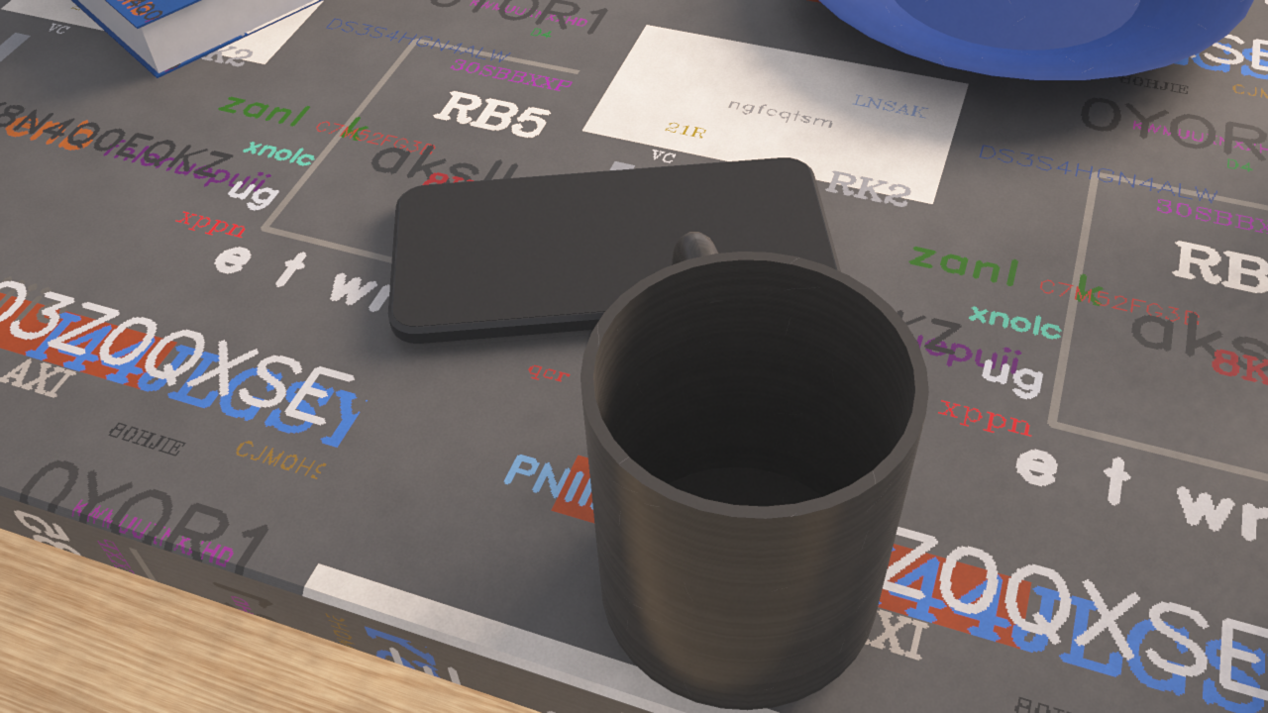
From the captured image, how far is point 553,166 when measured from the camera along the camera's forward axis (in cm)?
46.8

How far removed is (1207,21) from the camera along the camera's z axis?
0.490 metres

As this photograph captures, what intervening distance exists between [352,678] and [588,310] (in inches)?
37.16

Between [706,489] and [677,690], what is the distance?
0.212ft

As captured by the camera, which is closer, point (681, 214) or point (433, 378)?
point (433, 378)

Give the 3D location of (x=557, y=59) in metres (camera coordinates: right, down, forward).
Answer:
(-0.033, -0.127, 0.514)

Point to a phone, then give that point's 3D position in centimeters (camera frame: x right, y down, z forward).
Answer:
(581,241), at (-1.9, -4.1, 42.9)

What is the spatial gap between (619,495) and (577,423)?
0.117m

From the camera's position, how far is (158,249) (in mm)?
445

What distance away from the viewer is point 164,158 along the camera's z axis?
18.84 inches

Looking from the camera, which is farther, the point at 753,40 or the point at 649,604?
the point at 753,40

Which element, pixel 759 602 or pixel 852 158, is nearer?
pixel 759 602

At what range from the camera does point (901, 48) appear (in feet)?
1.570

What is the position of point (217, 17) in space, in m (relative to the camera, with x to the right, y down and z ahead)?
(-0.180, -0.147, 0.519)

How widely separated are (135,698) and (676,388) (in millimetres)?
1097

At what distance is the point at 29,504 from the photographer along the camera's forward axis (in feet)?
1.225

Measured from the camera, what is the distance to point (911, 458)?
26.8 cm

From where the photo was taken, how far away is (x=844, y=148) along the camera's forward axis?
0.470 m
